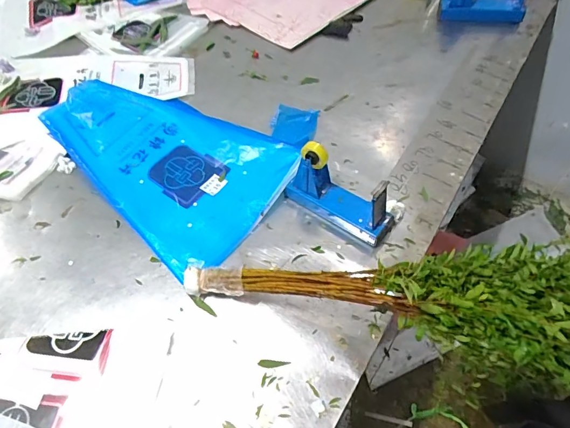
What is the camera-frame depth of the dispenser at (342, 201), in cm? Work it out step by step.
Edges: (298, 169), (394, 222)
Actual size parallel to the image plane ≈ 19.1 cm
Apparent size = sqrt((394 - 298)^2 + (222 - 169)^2) = 110 px
Focal length ≈ 400 px
Distance from the camera = focal length * actual size / apparent size = 400 * 19.1 / 110 = 69.5 cm
